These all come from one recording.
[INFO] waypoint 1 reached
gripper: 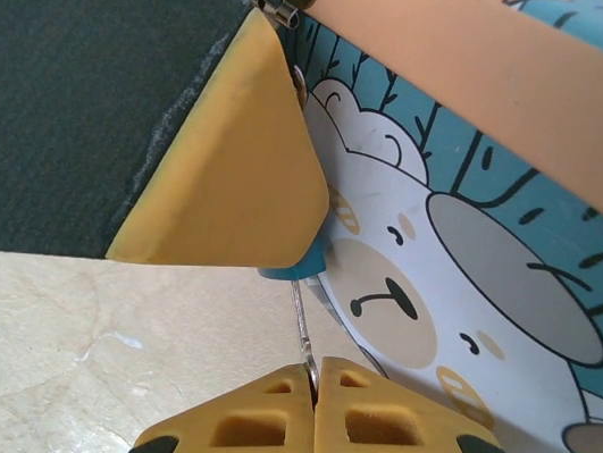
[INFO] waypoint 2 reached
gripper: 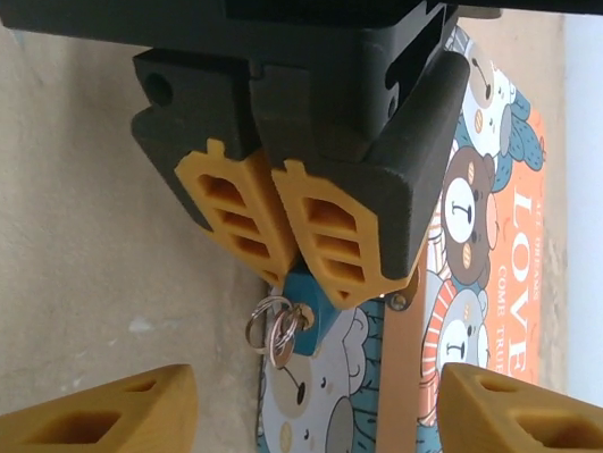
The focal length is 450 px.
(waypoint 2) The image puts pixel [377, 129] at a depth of 0.065 metres.
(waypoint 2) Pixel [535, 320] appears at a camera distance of 0.221 metres.
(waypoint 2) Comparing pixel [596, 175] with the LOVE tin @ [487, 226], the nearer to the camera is the LOVE tin @ [487, 226].
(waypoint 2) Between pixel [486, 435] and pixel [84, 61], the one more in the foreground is pixel [486, 435].
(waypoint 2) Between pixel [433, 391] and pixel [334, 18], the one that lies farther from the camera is pixel [433, 391].
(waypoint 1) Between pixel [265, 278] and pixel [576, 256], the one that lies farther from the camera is pixel [265, 278].
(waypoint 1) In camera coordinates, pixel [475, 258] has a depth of 0.066 metres.
